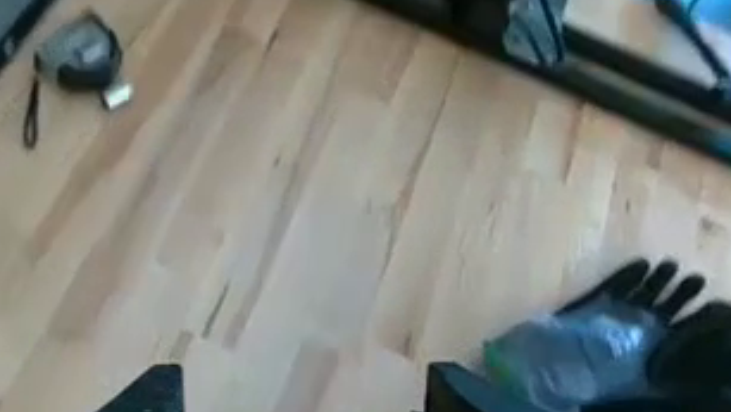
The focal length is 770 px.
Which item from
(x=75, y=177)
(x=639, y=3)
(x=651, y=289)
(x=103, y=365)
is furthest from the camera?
(x=639, y=3)

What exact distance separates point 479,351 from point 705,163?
345 millimetres

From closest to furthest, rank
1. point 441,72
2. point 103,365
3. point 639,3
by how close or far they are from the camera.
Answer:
point 103,365 → point 441,72 → point 639,3

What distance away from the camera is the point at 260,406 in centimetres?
54.7

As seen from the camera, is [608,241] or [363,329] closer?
[363,329]

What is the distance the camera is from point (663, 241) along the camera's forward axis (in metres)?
0.753

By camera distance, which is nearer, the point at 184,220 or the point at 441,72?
the point at 184,220

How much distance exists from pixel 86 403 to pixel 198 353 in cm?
8.9

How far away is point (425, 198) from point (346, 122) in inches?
3.87

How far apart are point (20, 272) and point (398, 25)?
44.3cm

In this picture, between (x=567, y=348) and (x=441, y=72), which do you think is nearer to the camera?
(x=567, y=348)

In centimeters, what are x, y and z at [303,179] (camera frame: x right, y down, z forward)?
(-5.5, -2.2, 66.1)

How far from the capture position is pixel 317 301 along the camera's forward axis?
0.606 metres

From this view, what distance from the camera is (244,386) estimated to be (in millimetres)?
550

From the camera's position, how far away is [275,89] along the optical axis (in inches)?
27.64

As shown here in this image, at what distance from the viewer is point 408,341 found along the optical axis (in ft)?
2.017

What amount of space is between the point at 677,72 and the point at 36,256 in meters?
0.653

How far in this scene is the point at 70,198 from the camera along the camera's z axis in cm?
58.0

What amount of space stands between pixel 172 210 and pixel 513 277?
292 millimetres

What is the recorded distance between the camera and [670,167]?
80.5cm

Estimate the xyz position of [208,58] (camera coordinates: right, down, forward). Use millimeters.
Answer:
(-143, -133, 696)

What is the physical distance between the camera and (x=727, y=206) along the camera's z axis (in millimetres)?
803

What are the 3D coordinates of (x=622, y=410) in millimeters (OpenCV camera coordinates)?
(193, 158, 618)
